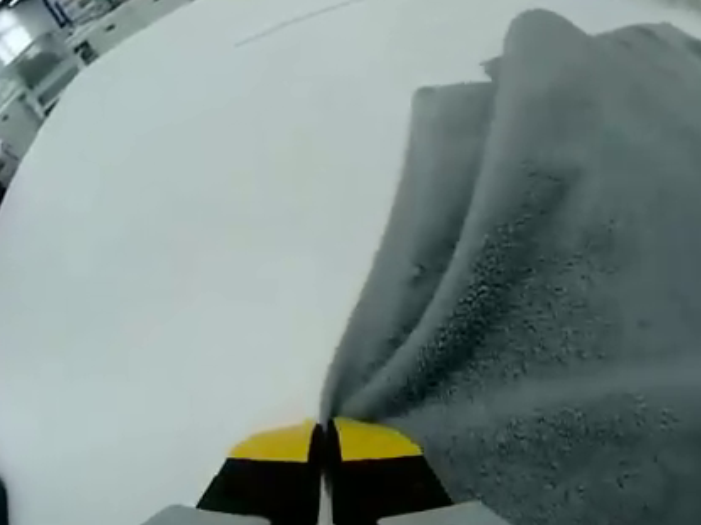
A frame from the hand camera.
From this vantage point, how far off is point (220, 154)? I need it in cm. Leave out the unit.
23.0
If I'm looking through this camera, how far away is the white table at pixel (184, 215)? I need it in cm. Leave out the unit.
20.6
Camera-to-point (426, 129) range? I need it in cm. Leave out the unit.
19.0
Does the camera see point (88, 319) from a shorter distance than point (198, 5)? True or false?
True.
